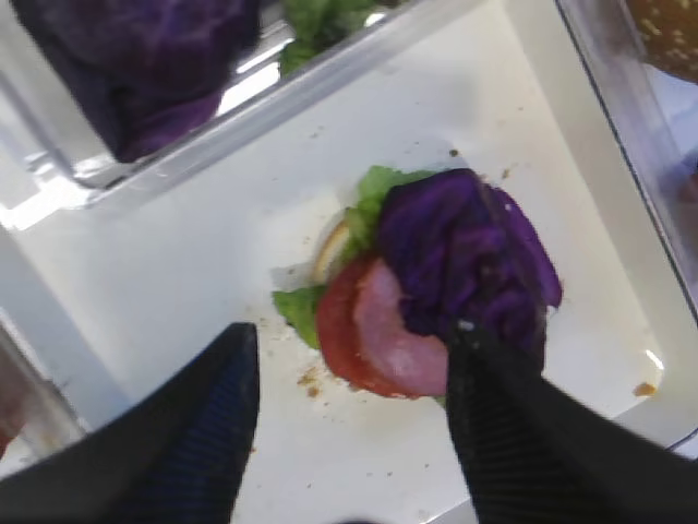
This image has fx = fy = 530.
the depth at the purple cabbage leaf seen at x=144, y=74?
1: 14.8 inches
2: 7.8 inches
2
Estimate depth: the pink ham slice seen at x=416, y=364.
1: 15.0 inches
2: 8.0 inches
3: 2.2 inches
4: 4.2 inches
2
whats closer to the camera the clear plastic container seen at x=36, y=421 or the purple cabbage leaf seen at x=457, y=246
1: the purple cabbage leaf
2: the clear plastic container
1
